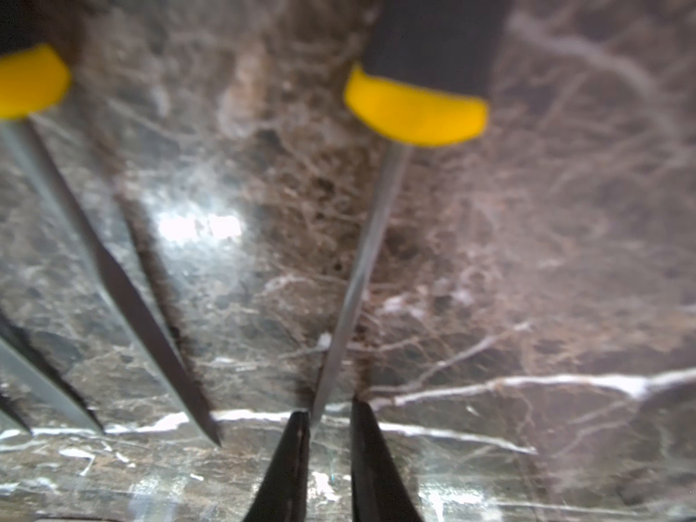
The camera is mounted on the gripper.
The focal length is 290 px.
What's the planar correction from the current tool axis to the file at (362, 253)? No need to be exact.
4mm right and 62mm up
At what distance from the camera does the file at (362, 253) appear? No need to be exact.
60mm
